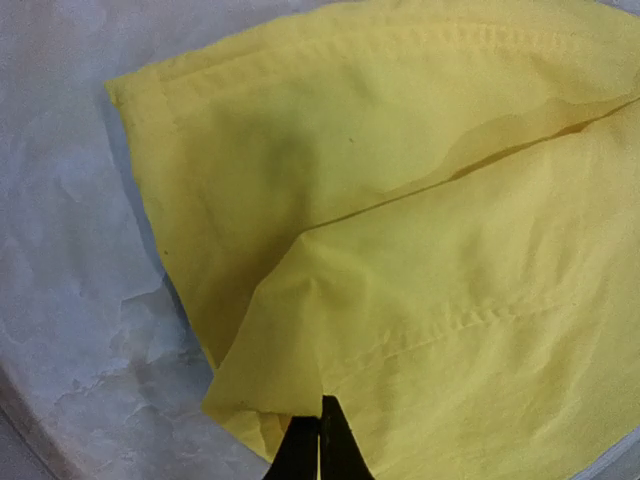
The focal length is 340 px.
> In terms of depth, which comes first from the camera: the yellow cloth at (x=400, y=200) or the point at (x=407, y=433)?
The yellow cloth at (x=400, y=200).
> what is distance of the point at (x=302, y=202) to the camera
11.0 cm.
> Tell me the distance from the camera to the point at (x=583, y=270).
14.0 cm.
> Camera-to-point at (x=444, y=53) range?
10.5 cm.
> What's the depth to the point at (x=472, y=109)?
11.2 cm.
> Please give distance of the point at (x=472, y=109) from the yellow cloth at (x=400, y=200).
4.5 cm.
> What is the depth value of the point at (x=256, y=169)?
10.5 cm.
